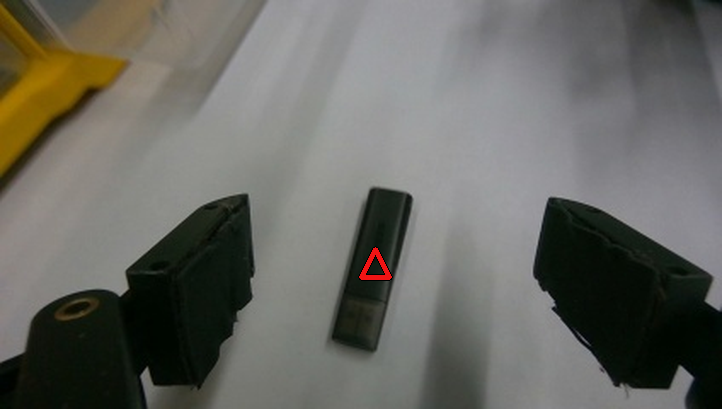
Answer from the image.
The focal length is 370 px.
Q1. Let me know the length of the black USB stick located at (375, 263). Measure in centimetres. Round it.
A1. 6 centimeters

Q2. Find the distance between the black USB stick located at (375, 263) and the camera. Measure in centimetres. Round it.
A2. 14 centimeters

